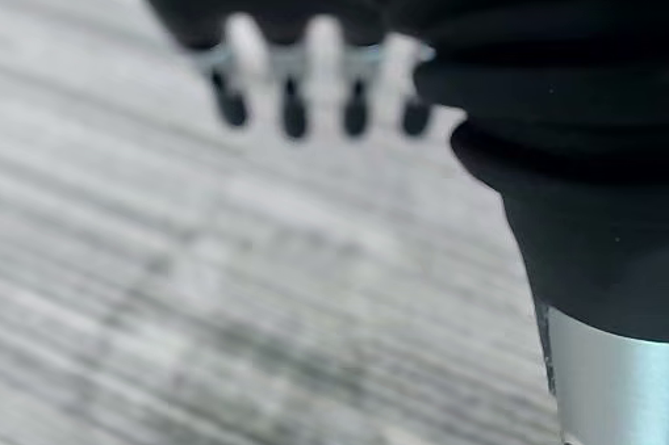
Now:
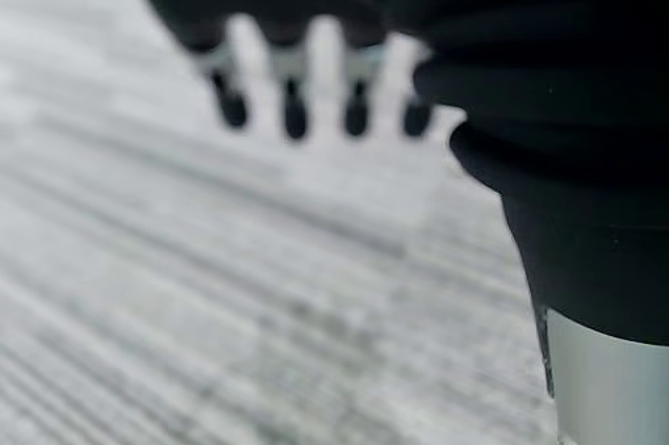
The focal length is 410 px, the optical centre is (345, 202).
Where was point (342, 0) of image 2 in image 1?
on the gripper
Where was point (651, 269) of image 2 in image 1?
on the gripper
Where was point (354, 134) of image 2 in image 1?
on the gripper
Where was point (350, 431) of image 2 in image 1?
[219, 216]
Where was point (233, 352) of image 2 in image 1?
[110, 166]
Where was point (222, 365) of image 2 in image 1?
[100, 177]
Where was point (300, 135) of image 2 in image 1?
on the gripper
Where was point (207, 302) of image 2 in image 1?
[82, 128]
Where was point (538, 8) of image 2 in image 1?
on the gripper
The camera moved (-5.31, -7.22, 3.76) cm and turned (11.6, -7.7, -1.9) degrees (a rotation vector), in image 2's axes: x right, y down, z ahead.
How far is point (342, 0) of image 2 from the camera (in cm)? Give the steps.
In image 1: it moves with the camera, so can't triangulate
Depth ≈ 11.0 cm
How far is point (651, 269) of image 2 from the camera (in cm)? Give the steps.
In image 1: it moves with the camera, so can't triangulate
Depth ≈ 6.7 cm
